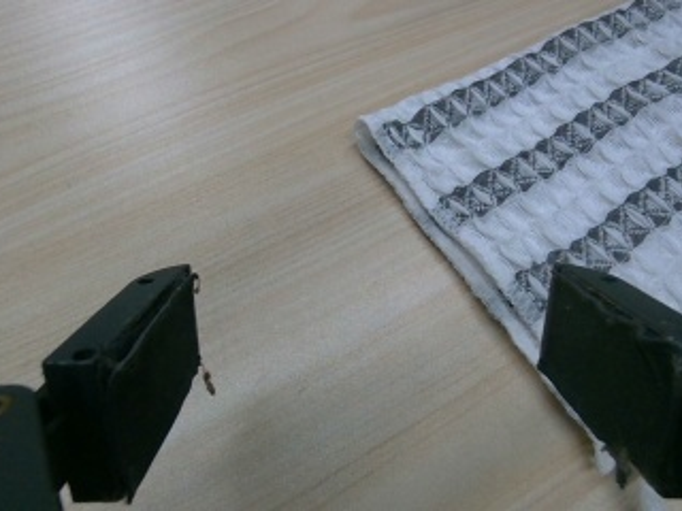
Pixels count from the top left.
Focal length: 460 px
[INFO] front-most of pixel <429, 22>, pixel <591, 486>: pixel <591, 486>
[INFO] pixel <476, 73> vs pixel <414, 429> farther: pixel <476, 73>
[INFO] depth of pixel <674, 22>: 19.8 centimetres
[INFO] which farther pixel <62, 241> or pixel <111, 360>: pixel <62, 241>
[INFO] Distance (pixel <429, 22>, pixel <476, 73>): 3.6 centimetres
